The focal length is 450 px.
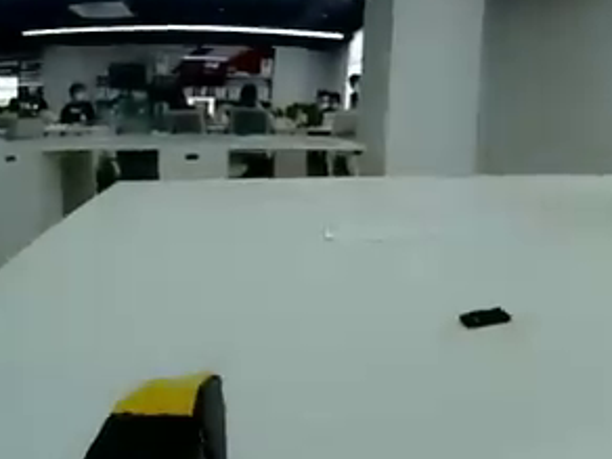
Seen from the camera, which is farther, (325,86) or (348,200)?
(325,86)

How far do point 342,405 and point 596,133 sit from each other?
3045 millimetres

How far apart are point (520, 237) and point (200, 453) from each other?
601 millimetres

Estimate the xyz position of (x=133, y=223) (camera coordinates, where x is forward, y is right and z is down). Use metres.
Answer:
(0.671, -0.279, -0.002)

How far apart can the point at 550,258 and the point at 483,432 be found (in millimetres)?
350

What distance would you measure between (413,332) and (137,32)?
570.0 cm

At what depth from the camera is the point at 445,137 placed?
9.493ft

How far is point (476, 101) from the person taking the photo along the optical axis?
287.3 cm

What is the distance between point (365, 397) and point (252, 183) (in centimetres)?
80.3

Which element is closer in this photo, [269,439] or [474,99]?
[269,439]

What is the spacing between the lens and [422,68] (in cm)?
276.8

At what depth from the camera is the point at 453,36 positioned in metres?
2.75

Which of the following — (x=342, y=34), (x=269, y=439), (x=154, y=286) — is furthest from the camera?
(x=342, y=34)

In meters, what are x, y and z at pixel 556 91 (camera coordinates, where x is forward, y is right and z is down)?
(2.849, 1.861, -1.049)

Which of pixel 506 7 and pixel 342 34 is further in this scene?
pixel 342 34

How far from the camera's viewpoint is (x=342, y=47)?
199.55 inches

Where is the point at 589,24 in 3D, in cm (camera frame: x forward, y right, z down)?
(241.7, 193.7, -146.6)

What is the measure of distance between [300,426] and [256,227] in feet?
1.44

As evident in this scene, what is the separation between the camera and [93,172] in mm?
2835

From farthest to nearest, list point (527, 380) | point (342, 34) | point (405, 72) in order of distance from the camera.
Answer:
point (342, 34) → point (405, 72) → point (527, 380)

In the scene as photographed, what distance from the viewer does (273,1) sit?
4.77 meters

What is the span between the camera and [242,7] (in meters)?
4.88

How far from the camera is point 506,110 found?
349.4 centimetres
